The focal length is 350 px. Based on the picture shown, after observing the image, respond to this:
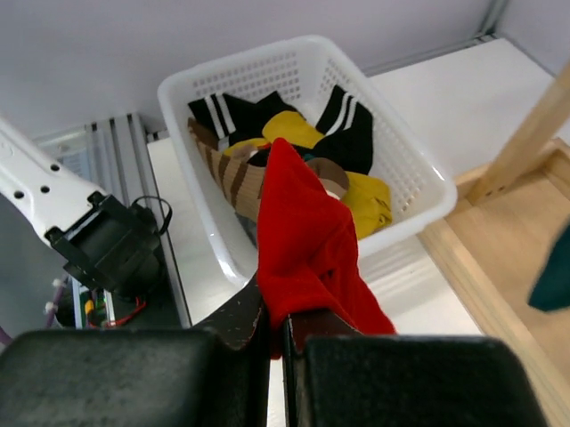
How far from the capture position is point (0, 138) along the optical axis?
0.953 feet

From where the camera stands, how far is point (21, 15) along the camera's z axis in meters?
0.435

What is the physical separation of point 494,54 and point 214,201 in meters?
0.604

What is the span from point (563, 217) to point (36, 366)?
22.91 inches

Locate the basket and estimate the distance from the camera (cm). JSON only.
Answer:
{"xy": [258, 56], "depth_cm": 50.5}

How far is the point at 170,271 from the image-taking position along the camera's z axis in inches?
17.47

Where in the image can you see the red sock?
(307, 239)

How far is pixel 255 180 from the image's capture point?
43.6cm

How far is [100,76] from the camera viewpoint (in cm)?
52.9

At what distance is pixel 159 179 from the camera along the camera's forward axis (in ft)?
1.714

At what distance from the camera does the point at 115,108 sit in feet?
1.903

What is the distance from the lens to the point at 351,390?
3.1 centimetres

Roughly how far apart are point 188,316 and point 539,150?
17.74 inches

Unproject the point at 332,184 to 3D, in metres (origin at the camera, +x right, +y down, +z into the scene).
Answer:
(0.056, -0.037, 0.408)

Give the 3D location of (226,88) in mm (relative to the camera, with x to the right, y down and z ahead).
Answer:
(-86, -190, 515)

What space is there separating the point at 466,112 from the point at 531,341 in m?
0.380

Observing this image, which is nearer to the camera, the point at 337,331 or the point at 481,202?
the point at 337,331

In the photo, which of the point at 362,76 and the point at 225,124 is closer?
the point at 362,76

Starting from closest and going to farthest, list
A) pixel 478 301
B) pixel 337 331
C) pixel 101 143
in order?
pixel 337 331
pixel 478 301
pixel 101 143
